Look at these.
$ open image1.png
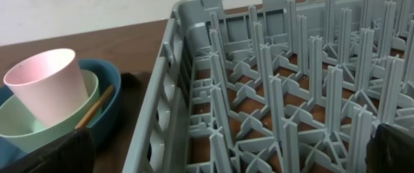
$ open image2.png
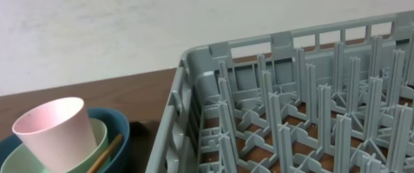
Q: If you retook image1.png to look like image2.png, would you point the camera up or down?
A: up
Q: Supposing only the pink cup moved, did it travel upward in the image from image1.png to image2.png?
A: no
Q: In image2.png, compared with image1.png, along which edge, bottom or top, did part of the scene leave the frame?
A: bottom
